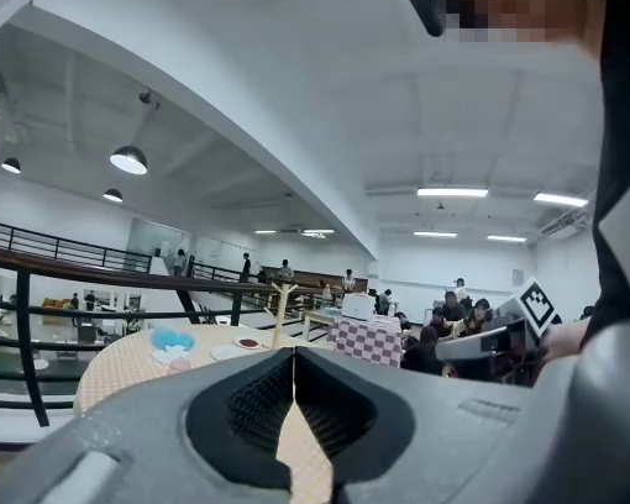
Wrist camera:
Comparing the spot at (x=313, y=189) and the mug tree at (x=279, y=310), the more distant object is the spot at (x=313, y=189).
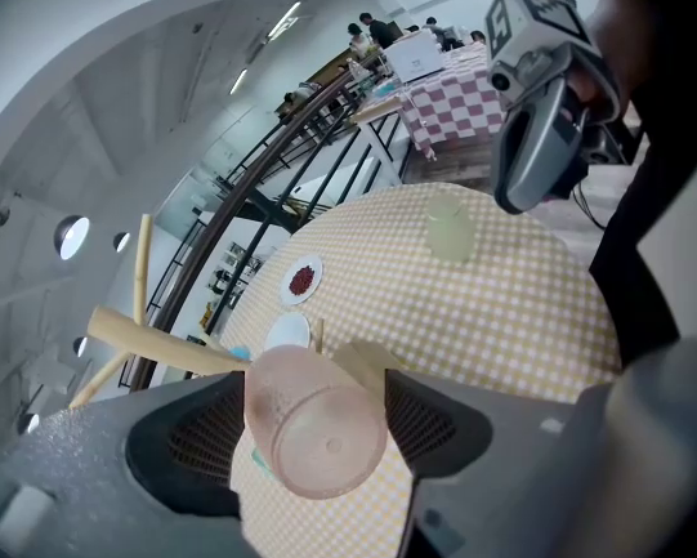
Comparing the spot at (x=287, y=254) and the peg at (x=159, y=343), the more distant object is the spot at (x=287, y=254).
